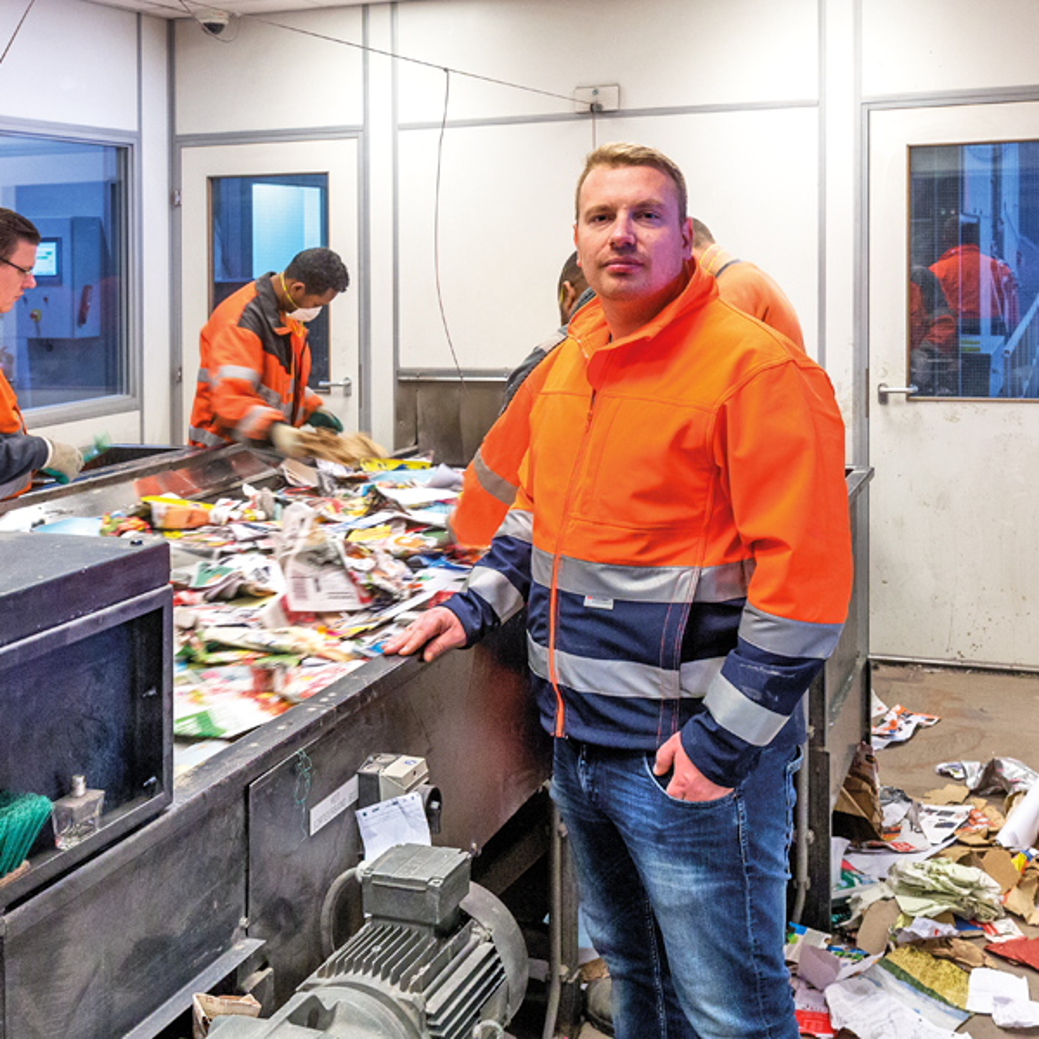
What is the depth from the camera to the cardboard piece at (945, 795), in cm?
381.6
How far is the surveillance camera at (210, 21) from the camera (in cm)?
506.4
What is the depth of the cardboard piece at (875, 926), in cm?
301.2
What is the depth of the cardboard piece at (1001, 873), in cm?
327.3
